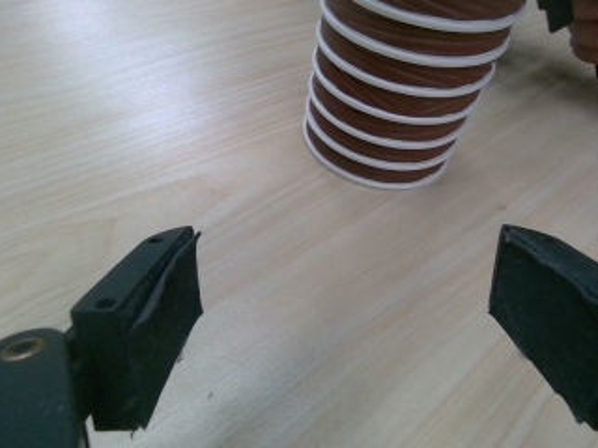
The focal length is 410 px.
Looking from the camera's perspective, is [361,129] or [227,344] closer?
[227,344]

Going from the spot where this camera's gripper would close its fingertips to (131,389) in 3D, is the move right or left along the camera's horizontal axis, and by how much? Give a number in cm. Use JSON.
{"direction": "left", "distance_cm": 4.0}

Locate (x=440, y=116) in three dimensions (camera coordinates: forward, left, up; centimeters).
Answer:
(18.3, -6.4, 4.9)

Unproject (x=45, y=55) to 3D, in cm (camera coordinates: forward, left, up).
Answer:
(26.5, 16.6, 11.1)

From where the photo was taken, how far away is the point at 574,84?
31.5 cm

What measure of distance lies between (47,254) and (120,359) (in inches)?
5.13

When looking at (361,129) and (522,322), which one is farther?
(361,129)

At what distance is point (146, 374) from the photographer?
72 mm

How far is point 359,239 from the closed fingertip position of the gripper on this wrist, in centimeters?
8.3

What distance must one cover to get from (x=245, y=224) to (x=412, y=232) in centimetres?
8.2

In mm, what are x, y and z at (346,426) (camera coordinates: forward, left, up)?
(140, -17, -71)

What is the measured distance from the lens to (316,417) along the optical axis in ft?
0.463

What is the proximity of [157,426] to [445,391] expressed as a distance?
0.104 meters

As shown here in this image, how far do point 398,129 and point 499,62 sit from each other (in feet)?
0.660

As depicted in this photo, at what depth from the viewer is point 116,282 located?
0.073 metres

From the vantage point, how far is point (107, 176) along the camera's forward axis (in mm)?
202

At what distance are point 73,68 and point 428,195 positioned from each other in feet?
0.766

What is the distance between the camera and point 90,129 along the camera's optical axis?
0.223 meters

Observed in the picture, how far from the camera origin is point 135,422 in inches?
2.72

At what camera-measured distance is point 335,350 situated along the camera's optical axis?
0.517 feet

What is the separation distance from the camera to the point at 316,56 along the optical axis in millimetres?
201

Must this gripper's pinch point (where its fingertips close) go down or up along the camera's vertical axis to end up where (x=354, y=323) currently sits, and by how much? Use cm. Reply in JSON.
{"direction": "down", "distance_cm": 3.4}

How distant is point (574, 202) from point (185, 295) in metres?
0.229

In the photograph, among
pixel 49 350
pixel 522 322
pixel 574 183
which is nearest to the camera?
pixel 49 350

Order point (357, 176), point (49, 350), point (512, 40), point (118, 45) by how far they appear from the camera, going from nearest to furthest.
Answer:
point (49, 350) → point (357, 176) → point (118, 45) → point (512, 40)

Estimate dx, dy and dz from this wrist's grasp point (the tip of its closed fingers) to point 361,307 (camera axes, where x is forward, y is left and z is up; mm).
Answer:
(58, -15, -29)
